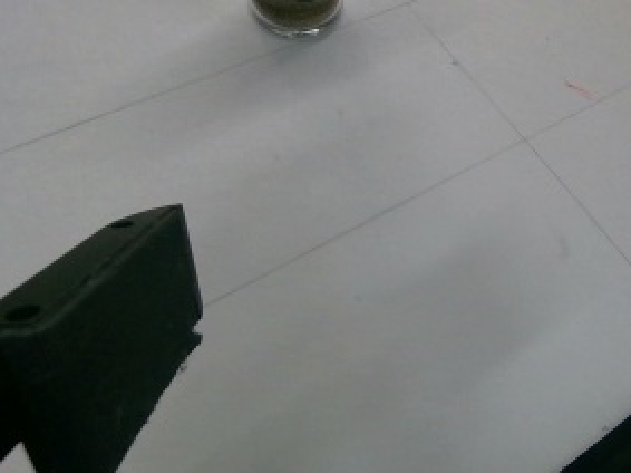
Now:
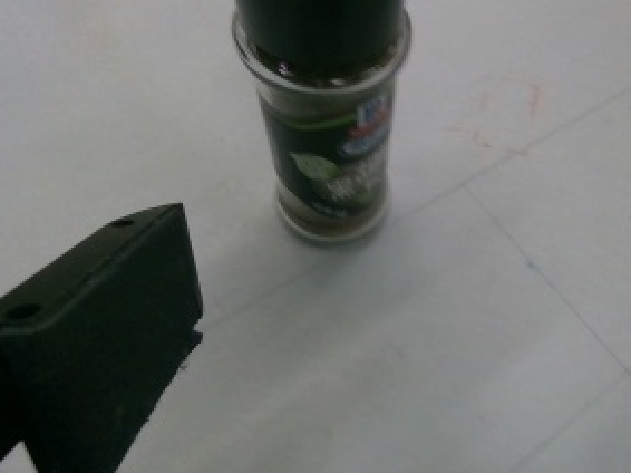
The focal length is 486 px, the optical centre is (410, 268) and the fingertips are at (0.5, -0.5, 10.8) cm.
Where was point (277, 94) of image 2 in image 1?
out of view
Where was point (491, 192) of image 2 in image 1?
[430, 11]
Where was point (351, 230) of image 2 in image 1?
[309, 23]
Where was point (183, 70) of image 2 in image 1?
out of view
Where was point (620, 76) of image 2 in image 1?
out of view
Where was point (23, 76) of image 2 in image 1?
out of view
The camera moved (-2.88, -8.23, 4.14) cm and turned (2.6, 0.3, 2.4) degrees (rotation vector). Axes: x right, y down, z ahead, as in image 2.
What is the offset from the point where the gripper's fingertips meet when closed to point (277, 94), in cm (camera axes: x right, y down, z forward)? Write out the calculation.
In image 1: out of view, so can't triangulate
Estimated depth: about 11.4 cm
Right of the camera = (x - centre x) * depth / focal length = (277 - 410) * 11.4 / 486 = -3.1 cm
Down from the camera = (y - centre y) * depth / focal length = (94 - 268) * 11.4 / 486 = -4.1 cm
Offset = (right, down, depth) - fingertips = (-3.1, -4.1, 11.4) - (0.5, -0.5, 10.8) = (-3.6, -3.6, 0.6) cm
Would closing now pinch that exact spot? no
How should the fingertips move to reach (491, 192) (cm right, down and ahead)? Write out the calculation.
In image 1: (430, 11)
Lens distortion: small
Without the rotation = (430, 11) rotated by (-2.6, -0.3, -2.4) degrees = (417, 38)
Parallax in y = 38 - 192 = -154 px
Pixels from centre = 38 - 268 = -230 px
Depth = (focal length * move down - pixels from centre * move ahead) / parallax = (486 * (-8.23) - (-230) * 4.14) / (-154) = (-3999.78 - (-952.2)) / (-154) = -3047.58 / (-154) = 19.8 cm
Right of the camera = (x - centre x) * depth / focal length = (491 - 410) * 19.8 / 486 = 3.3 cm
Down from the camera = (y - centre y) * depth / focal length = (192 - 268) * 19.8 / 486 = -3.1 cm
Offset = (right, down, depth) - fingertips = (3.3, -3.1, 19.8) - (0.5, -0.5, 10.8) = (2.8, -2.6, 9.0) cm
Would closing now pinch that exact spot? no
